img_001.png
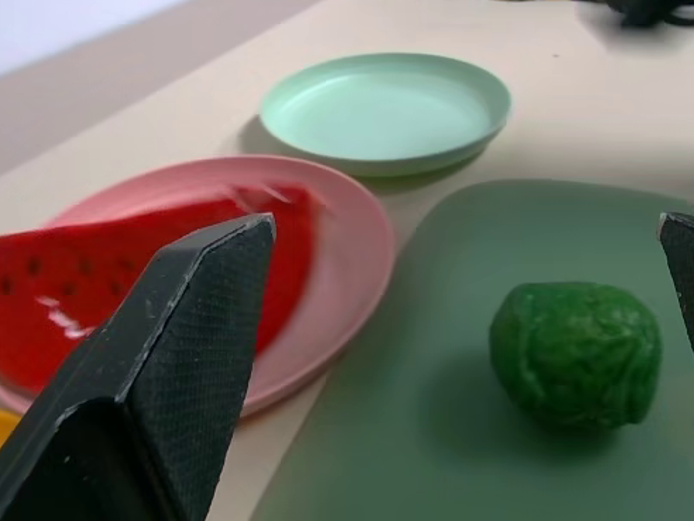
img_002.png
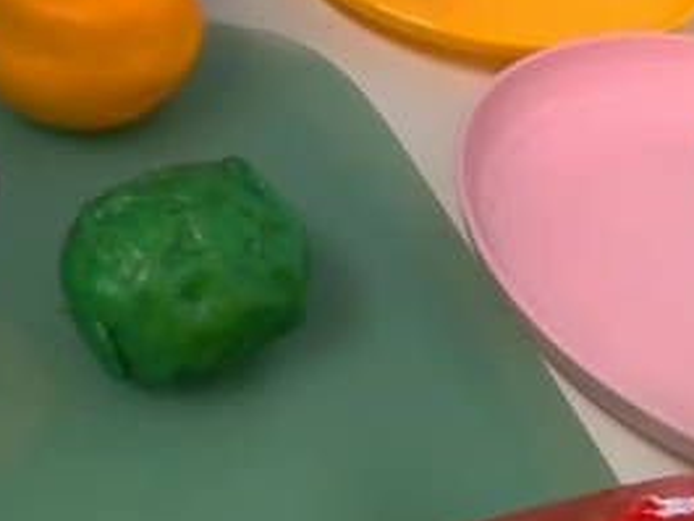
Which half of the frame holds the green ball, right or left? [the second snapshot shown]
Left.
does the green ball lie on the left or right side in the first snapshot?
Right.
